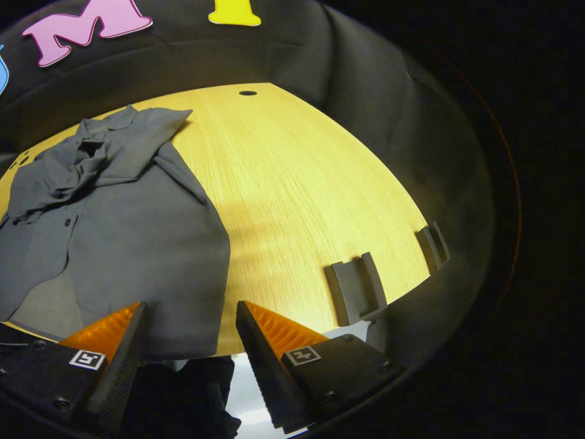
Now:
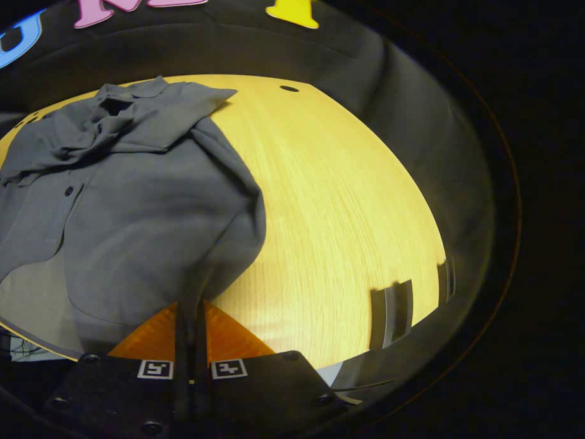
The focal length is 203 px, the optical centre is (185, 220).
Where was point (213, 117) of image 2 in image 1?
[174, 140]
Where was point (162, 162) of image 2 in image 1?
[135, 189]
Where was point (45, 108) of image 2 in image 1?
[35, 146]
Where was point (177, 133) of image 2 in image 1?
[142, 163]
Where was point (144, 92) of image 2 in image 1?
[117, 123]
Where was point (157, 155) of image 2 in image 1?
[130, 183]
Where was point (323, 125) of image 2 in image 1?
[276, 123]
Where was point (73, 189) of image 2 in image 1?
[70, 220]
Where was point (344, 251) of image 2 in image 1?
[290, 236]
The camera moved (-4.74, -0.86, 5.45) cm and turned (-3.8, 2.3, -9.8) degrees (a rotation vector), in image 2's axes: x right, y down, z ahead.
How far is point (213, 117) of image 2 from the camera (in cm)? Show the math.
Match in image 1: (174, 140)
Lens distortion: too large to triangulate
Depth by eye ≈ 28.4 cm
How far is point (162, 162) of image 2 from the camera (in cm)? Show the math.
Match in image 1: (135, 189)
Lens distortion: too large to triangulate
Depth by eye ≈ 22.4 cm
